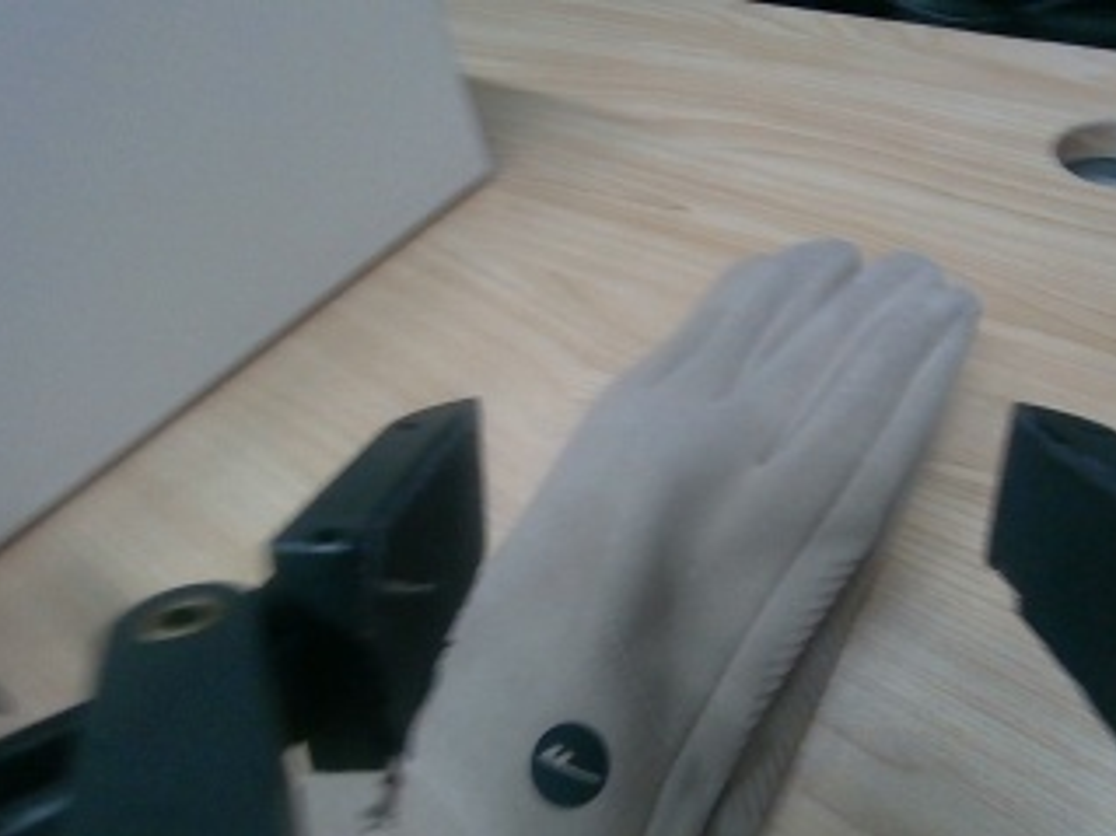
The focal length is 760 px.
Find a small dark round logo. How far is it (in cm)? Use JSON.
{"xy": [568, 767], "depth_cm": 15.6}
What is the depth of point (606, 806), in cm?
15.4
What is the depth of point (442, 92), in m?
0.310
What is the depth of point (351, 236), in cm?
30.1
